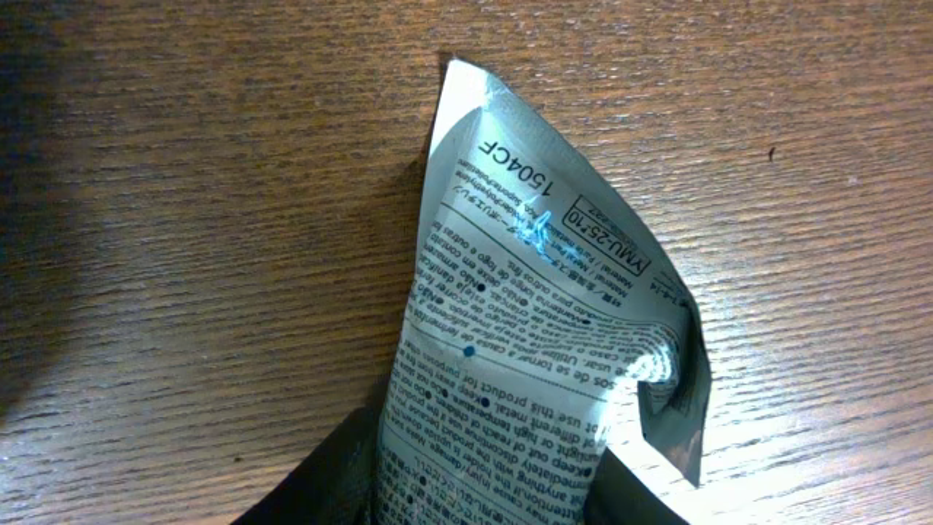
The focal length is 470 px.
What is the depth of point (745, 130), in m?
0.094
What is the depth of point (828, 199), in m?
0.102
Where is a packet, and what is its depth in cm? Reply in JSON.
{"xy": [551, 314], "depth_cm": 7.9}
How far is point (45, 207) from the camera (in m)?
0.075
